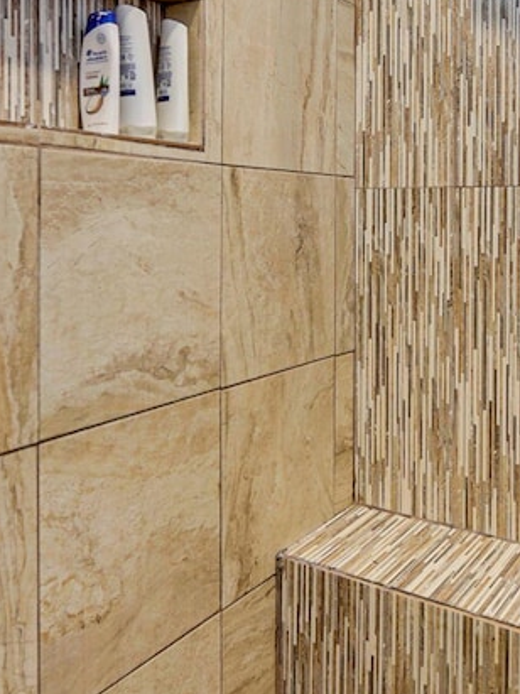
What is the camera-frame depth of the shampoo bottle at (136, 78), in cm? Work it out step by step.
Edges: (134, 5), (138, 136)
True span across the view ≈ 20.5 cm
Apparent span = √((138 − 134)² + (136 − 5)²) = 131 px
Focal length ≈ 800 px
Depth = focal length × true span ÷ apparent span = 800 × 20.5 ÷ 131 = 125.2 cm
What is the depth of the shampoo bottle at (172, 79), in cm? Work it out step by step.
Edges: (172, 18), (171, 139)
True span across the view ≈ 20.2 cm
Apparent span = √((172 − 171)² + (139 − 18)²) = 121 px
Depth = focal length × true span ÷ apparent span = 800 × 20.2 ÷ 121 = 133.6 cm
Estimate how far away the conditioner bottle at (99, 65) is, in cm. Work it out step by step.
Edges: (99, 10), (99, 135)
True span across the view ≈ 18.8 cm
Apparent span = 135 − 10 = 125 px
Depth = focal length × true span ÷ apparent span = 800 × 18.8 ÷ 125 = 120.3 cm
